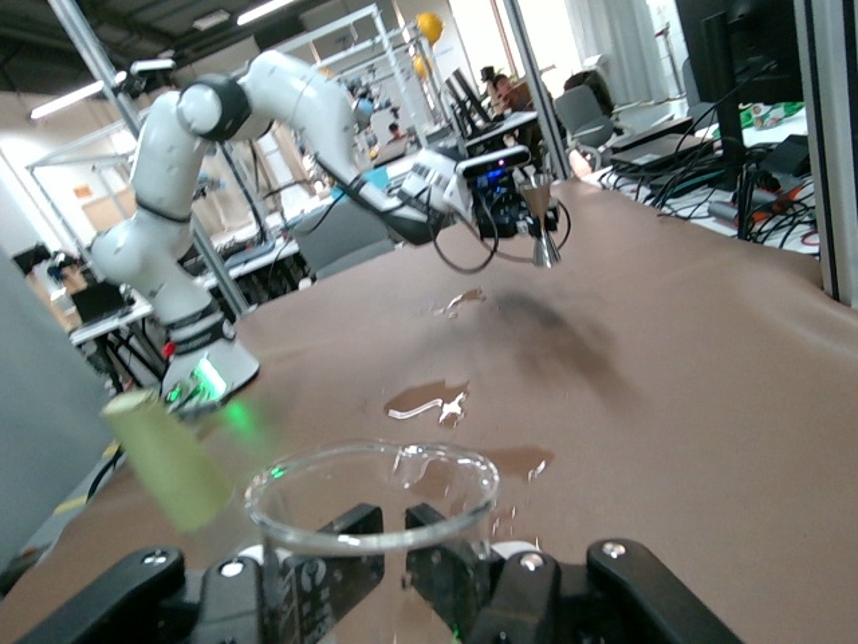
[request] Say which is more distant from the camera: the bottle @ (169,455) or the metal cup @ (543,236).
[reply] It would be the metal cup.
